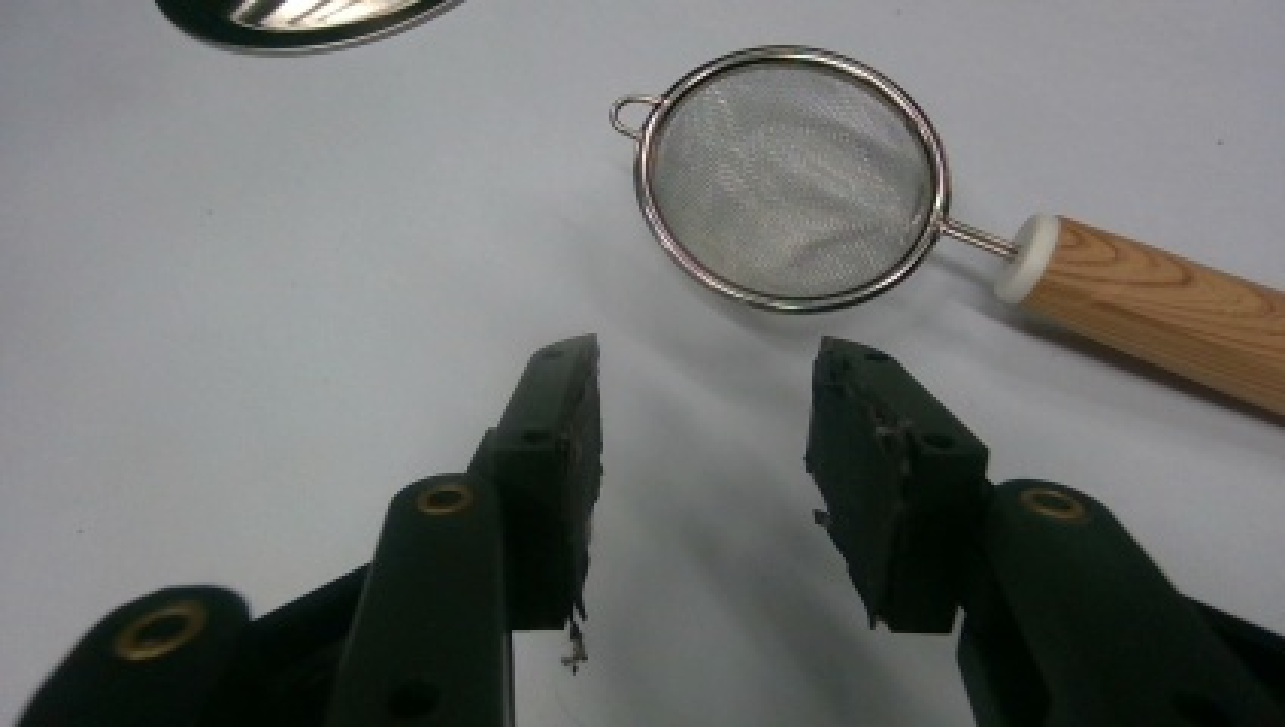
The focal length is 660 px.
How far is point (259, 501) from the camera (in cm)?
15.0
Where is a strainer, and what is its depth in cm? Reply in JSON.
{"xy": [792, 177], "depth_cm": 17.1}
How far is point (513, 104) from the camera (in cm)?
20.4
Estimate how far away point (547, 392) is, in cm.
8.7
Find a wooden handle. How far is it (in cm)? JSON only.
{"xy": [1180, 313], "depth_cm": 12.8}
